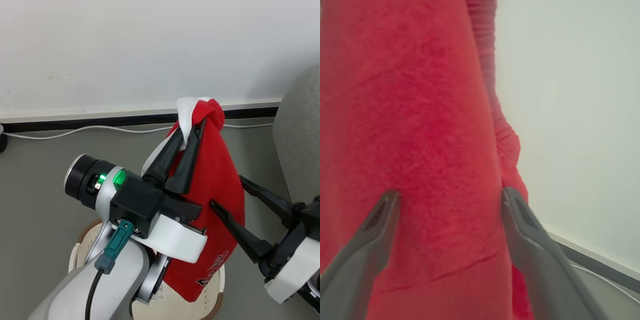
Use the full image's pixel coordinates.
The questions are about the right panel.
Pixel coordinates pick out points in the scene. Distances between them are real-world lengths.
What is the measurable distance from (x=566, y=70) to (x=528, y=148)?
0.214 meters

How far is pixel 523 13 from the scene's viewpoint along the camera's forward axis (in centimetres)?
59.3

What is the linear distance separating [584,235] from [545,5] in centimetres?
57.3

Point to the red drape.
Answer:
(405, 96)

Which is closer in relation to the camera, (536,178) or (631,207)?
(631,207)

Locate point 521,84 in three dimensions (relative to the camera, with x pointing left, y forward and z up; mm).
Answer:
(-100, 659, 190)

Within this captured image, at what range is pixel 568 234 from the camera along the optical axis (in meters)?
0.741

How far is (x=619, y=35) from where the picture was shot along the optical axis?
1.676 ft

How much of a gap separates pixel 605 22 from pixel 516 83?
0.722 feet

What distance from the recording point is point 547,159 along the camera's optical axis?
69.3cm

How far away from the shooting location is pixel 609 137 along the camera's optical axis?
58.7 cm

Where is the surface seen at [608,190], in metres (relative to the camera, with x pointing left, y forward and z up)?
(-0.299, 0.631, -0.072)

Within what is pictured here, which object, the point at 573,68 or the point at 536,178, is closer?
the point at 573,68

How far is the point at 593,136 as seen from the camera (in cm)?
60.6

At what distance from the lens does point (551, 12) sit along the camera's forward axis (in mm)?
560

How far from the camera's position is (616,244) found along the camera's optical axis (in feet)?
2.184

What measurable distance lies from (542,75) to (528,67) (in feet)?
0.131
